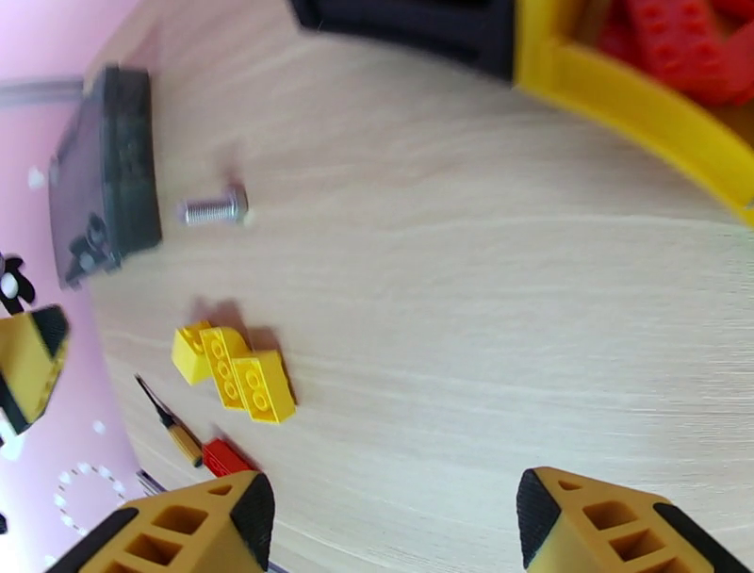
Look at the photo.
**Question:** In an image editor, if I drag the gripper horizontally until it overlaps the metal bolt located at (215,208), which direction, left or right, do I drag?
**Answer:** Left.

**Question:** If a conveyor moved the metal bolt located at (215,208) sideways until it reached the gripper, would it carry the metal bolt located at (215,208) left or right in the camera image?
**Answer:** Right.

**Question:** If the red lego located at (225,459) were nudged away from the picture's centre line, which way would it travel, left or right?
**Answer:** Left.

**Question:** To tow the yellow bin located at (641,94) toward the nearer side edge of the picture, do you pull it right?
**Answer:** Yes.

